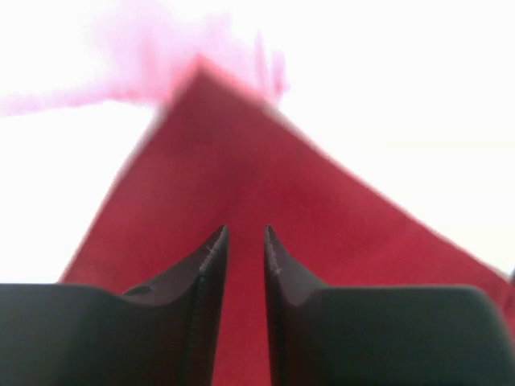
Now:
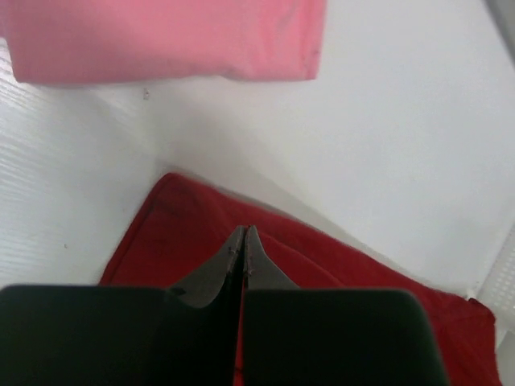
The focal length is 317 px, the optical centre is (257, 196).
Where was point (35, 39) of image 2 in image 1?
out of view
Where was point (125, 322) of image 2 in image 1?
on the gripper
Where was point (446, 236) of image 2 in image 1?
out of view
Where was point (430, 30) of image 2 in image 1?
out of view
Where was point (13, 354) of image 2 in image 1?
on the gripper
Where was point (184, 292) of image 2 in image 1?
on the gripper
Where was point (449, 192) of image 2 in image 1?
out of view
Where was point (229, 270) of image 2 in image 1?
on the gripper
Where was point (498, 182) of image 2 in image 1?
out of view
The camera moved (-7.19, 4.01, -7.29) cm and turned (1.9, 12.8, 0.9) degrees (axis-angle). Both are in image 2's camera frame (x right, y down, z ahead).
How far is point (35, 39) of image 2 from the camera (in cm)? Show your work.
Same point in image 1: out of view, so can't triangulate
Estimated depth: about 15.2 cm
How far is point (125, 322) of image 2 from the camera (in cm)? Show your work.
Same point in image 1: it moves with the camera, so can't triangulate
Estimated depth: about 3.2 cm
